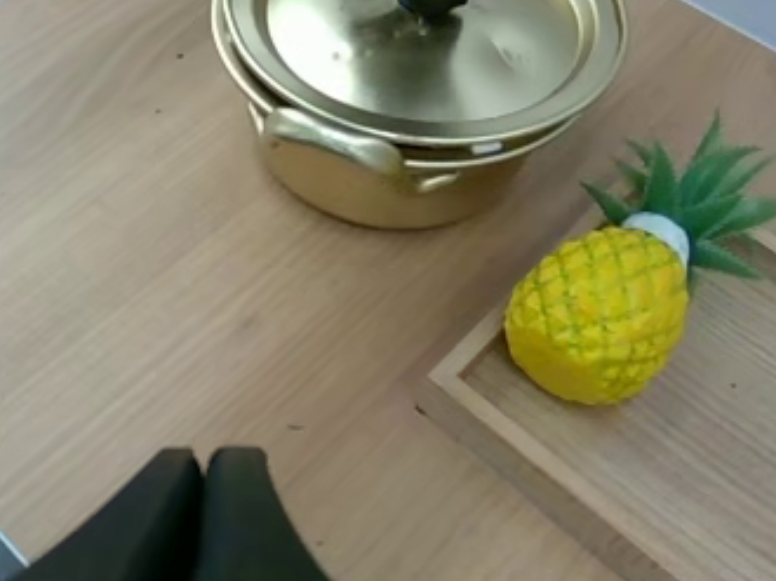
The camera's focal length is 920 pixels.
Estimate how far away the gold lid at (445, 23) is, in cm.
38.6
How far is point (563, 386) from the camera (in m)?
0.33
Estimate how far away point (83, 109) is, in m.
0.44
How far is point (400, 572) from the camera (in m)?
0.32
